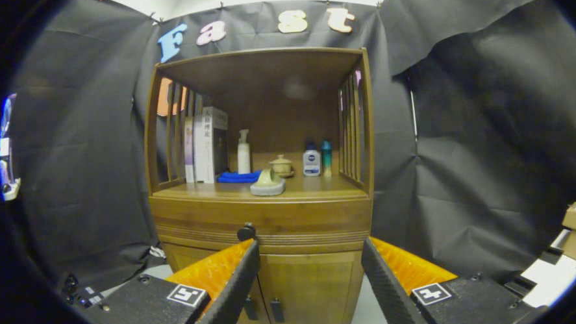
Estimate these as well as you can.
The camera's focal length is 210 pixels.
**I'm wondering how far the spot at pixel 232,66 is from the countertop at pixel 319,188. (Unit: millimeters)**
449 mm

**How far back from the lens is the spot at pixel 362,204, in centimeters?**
42.3 cm

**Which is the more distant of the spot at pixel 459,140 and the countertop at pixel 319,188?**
the spot at pixel 459,140

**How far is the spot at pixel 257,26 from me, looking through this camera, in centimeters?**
108.5 cm

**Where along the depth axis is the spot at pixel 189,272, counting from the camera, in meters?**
0.092 m

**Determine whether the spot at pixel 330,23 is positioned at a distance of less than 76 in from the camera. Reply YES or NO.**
YES

